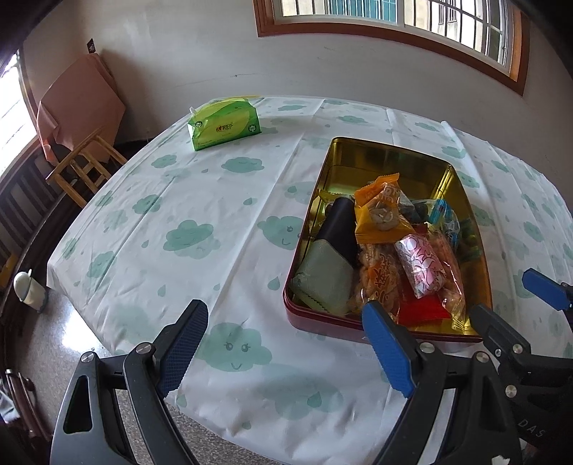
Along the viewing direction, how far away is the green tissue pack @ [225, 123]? ~35.1 cm
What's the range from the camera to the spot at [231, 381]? ~15.1 cm
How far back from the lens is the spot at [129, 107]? ~140.5 cm
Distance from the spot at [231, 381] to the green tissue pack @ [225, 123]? ~39.2 cm
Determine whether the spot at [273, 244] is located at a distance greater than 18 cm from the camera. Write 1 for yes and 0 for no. 1
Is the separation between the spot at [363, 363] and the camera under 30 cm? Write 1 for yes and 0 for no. 1
